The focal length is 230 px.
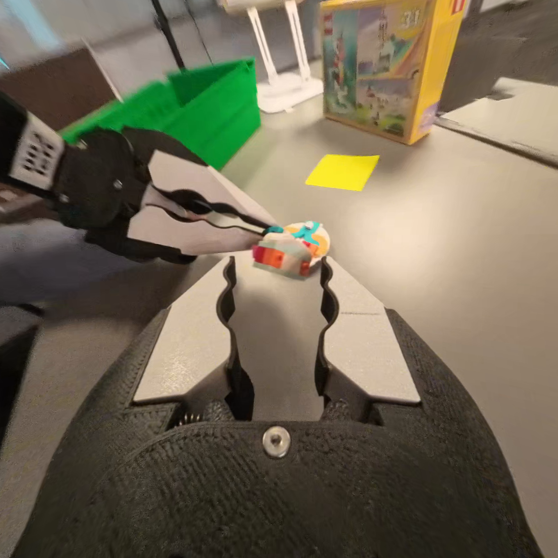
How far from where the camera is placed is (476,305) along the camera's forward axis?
0.599ft

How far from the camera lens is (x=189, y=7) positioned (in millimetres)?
1971

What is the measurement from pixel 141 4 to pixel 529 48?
329.1 cm

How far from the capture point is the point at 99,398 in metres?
0.062

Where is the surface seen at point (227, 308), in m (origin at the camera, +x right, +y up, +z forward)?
(-0.023, -0.013, 0.105)

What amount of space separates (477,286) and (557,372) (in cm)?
6.9

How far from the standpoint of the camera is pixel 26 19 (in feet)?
5.820

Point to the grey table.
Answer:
(423, 271)

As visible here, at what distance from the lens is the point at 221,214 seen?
0.326 m

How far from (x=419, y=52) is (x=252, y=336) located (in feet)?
1.162

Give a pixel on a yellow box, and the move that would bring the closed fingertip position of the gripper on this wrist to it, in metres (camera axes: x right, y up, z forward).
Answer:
(386,69), offset (0.138, 0.254, 0.146)

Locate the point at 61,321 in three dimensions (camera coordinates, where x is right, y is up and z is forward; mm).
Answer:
(-244, -48, 262)

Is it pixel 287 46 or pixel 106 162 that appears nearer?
pixel 106 162

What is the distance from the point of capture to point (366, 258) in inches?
9.07

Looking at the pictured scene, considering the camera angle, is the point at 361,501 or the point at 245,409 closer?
the point at 361,501

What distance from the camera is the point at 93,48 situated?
1970 millimetres

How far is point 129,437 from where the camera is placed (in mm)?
54

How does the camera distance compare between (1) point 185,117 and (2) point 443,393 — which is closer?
(2) point 443,393

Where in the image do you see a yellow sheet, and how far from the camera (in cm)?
[344,172], 32.5 cm

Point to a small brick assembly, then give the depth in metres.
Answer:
(280, 259), 0.131 metres

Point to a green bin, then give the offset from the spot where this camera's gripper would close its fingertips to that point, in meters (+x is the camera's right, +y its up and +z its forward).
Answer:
(196, 108), offset (-0.113, 0.220, 0.168)

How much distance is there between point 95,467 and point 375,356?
0.075 metres
